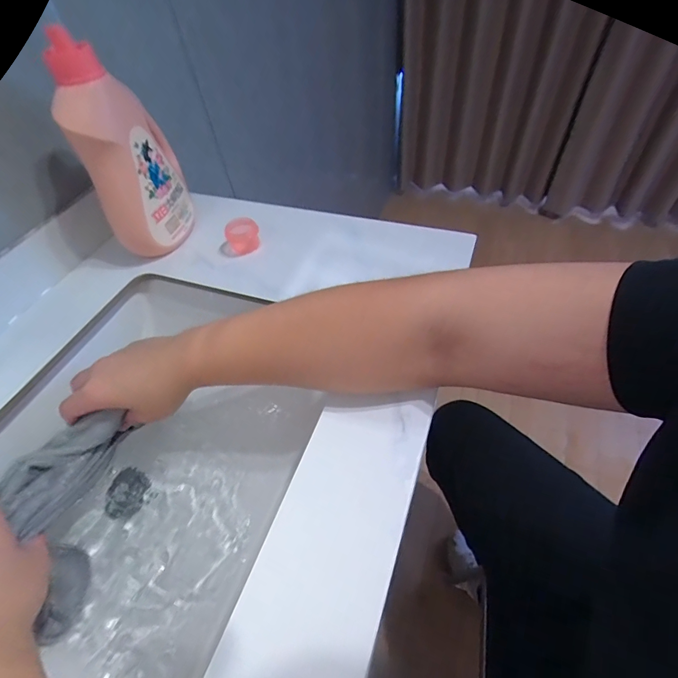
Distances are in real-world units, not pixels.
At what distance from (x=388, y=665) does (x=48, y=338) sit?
96.2 centimetres

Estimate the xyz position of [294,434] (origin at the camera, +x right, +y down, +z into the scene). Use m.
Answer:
(-0.048, 0.103, 0.403)

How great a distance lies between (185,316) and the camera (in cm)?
50.0

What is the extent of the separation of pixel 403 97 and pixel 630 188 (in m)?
1.090

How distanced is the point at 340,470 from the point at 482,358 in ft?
0.464

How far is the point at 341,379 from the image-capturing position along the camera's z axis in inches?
12.48

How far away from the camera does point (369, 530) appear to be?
27.5 cm

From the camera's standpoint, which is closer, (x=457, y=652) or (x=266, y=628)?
(x=266, y=628)

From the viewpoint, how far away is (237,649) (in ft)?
0.763

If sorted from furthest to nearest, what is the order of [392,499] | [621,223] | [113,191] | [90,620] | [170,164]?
[621,223]
[170,164]
[113,191]
[90,620]
[392,499]

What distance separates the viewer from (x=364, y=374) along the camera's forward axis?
311mm

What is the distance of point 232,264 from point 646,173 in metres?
1.897

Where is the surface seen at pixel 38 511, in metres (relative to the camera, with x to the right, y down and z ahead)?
(-0.268, 0.153, 0.332)

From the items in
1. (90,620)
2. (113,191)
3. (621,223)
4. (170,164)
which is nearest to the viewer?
(90,620)

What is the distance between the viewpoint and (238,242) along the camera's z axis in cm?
47.1

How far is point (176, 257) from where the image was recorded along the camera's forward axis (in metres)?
0.491

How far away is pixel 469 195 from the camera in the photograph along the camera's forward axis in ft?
6.320

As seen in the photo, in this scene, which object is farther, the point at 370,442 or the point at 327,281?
the point at 327,281

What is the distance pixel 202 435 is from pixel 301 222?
30.2 cm

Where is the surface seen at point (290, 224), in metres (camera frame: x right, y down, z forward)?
(-0.065, -0.154, 0.502)

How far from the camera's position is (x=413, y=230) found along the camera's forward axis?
0.486 metres

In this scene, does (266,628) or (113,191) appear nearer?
(266,628)

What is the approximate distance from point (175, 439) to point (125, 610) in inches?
6.86
